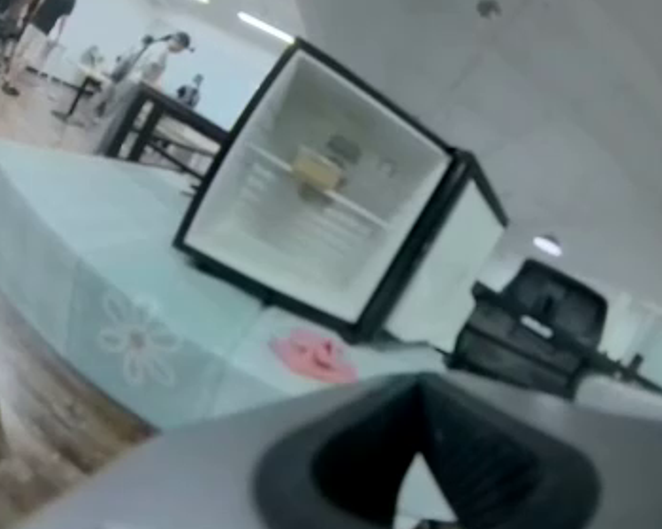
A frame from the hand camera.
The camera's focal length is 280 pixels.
the point at column 412, row 251 camera range - 0.56 m
sensor-to-point at column 566, row 321 distance - 0.61 m
the point at column 382, row 150 distance from viewpoint - 0.73 m
deeper of the point at column 190, row 304 and the point at column 336, row 262 - the point at column 336, row 262
foreground pick, the point at column 393, row 272 vs the point at column 456, row 283 - the point at column 393, row 272
the point at column 393, row 272 distance from the point at column 336, row 262 - 0.25 m
